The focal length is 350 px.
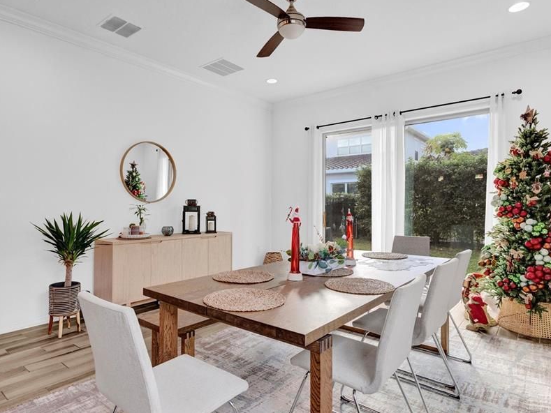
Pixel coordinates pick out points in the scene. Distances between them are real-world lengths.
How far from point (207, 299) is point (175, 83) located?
142 inches

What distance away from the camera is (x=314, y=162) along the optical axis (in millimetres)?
5353

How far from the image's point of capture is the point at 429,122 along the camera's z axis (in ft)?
14.9

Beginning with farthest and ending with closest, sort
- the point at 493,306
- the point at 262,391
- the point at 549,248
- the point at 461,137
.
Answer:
1. the point at 461,137
2. the point at 493,306
3. the point at 549,248
4. the point at 262,391

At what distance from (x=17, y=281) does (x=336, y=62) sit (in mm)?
4009

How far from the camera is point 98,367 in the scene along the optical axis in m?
1.30

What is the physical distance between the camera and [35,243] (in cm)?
319

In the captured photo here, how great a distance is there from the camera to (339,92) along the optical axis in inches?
202

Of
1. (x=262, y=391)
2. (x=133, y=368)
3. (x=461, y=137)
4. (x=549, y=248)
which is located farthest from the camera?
(x=461, y=137)

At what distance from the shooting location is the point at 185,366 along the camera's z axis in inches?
60.5

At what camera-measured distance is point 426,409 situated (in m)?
1.70

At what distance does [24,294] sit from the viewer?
3.12 m

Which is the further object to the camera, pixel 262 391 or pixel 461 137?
pixel 461 137

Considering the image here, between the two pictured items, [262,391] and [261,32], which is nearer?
[262,391]

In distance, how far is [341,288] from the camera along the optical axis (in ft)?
5.91

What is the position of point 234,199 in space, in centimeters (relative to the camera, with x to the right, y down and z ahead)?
(-62, -11, 527)

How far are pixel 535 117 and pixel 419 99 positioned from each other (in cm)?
140

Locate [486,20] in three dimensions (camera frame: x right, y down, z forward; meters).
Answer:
(1.93, -1.70, 3.28)

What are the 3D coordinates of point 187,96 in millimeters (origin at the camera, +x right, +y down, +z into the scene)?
(-1161, -1446, 4574)

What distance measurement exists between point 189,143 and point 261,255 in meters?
2.17

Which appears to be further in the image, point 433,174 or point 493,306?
point 433,174

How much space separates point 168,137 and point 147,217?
104 cm

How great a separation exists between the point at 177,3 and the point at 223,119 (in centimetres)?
222
